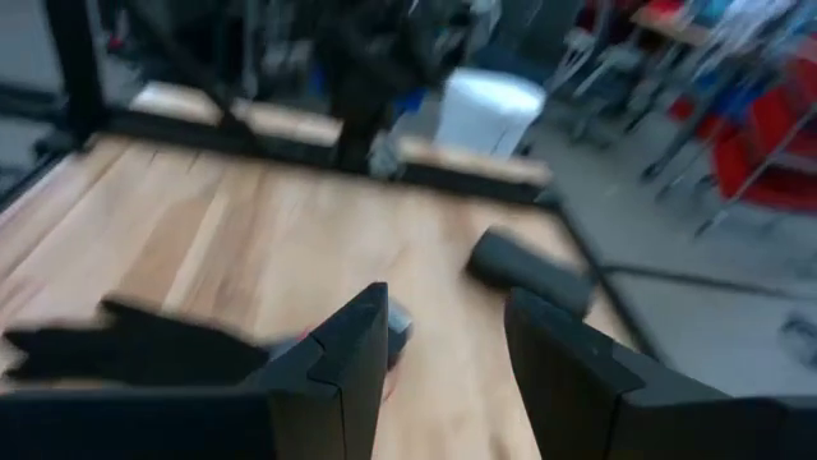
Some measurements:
### How far should the hand move laterally to line up with the black glove at (151, 350)? Use a full sentence.
Laterally, the black glove at (151, 350) lies away from the gripper tips by 22.6 cm to the left.

### Compute the distance along the gripper's forward axis from the finger tips to the black glove at (151, 350). Use a full sentence.
Along where the gripper points, the separation between its tips and the black glove at (151, 350) is 18.8 cm.

### Does pointing the jaws straight at the black glove at (151, 350) require an upward or a downward shift in the gripper camera image? Use a full sentence.
Pointing the TCP at the black glove at (151, 350) means moving it in the image down.

